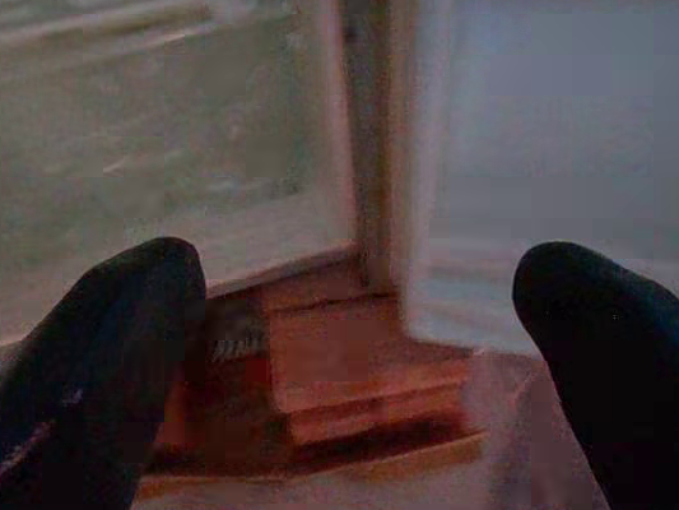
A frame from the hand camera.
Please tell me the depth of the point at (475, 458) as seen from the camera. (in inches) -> 25.5
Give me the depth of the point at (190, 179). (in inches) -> 21.7
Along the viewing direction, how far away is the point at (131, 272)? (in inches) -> 3.0
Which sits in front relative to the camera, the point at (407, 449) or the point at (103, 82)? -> point at (103, 82)
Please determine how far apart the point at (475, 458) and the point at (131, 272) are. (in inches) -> 25.7
